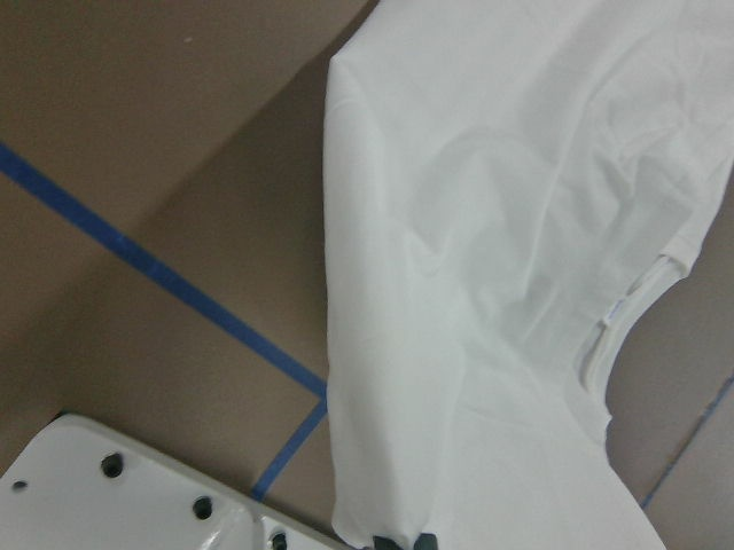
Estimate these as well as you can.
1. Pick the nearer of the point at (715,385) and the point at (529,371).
point at (529,371)
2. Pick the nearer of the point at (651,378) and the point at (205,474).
point at (205,474)
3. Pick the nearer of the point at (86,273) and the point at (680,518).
point at (86,273)
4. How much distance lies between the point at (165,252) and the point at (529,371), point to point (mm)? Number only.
273
